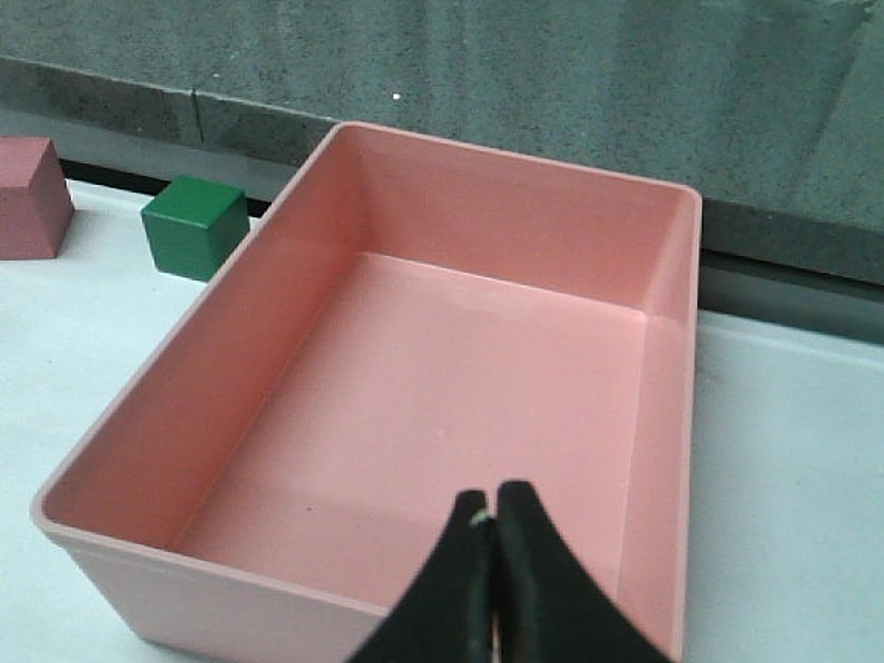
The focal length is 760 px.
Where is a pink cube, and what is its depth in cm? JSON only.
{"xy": [36, 204], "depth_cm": 50.4}
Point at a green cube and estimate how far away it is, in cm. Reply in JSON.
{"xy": [196, 222], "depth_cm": 49.8}
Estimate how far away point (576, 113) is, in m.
0.56
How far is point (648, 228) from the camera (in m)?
0.50
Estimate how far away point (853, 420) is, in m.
0.49
